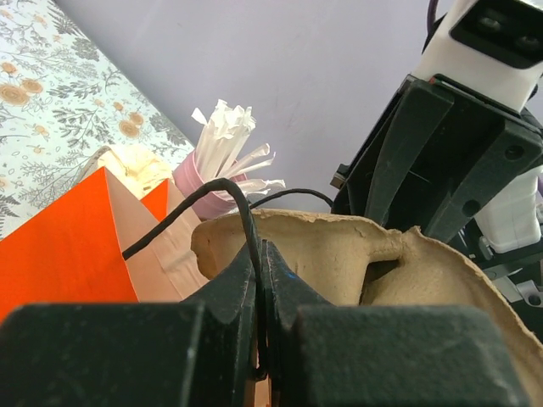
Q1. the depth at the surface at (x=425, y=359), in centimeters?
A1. 2.9 centimeters

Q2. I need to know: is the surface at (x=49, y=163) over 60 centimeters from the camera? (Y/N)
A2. N

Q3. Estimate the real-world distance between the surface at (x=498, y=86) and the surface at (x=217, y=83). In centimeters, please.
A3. 60.9 centimeters

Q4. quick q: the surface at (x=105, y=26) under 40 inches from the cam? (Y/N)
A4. Y

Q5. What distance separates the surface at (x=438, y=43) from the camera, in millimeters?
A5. 167 millimeters

